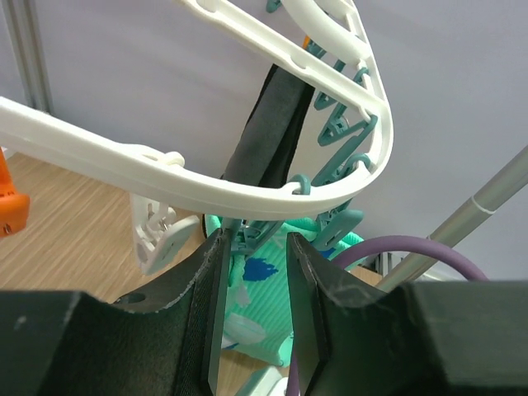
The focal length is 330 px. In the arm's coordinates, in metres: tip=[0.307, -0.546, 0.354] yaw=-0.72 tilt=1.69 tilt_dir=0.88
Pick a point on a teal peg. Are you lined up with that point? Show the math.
Teal peg: at (247, 231)
Going straight down, the gripper lands at: (257, 239)
Offset right in the picture ~ -0.003 m
Offset up in the picture ~ 0.012 m
Picture right, in the arm's axes = (cos(yaw), sin(yaw)) = (cos(-0.72), sin(-0.72)) = (0.752, -0.659)
Picture up, in the arm's axes = (-sin(yaw), cos(yaw)) = (0.659, 0.752)
Move = offset right * picture right + offset up * picture up = -0.003 * (0.752, -0.659) + 0.012 * (0.659, 0.752) = (0.006, 0.011) m
Target = tip + move = (0.307, -0.546) + (0.006, 0.011) = (0.313, -0.535) m
Length of the move = sqrt(0.006**2 + 0.011**2) = 0.013 m
Lined up (within 0.02 m)? 0.013 < 0.02, so yes
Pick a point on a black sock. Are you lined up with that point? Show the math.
Black sock: at (272, 124)
Going straight down, the gripper lands at: (257, 239)
Offset right in the picture ~ 0.008 m
Offset up in the picture ~ 0.094 m
Picture right, in the arm's axes = (cos(yaw), sin(yaw)) = (cos(-0.72), sin(-0.72)) = (0.752, -0.659)
Picture up, in the arm's axes = (-sin(yaw), cos(yaw)) = (0.659, 0.752)
Move = offset right * picture right + offset up * picture up = 0.008 * (0.752, -0.659) + 0.094 * (0.659, 0.752) = (0.068, 0.065) m
Target = tip + move = (0.307, -0.546) + (0.068, 0.065) = (0.375, -0.481) m
Length of the move = sqrt(0.068**2 + 0.065**2) = 0.094 m
Lined up (within 0.02 m)? 0.094 >= 0.02, so no
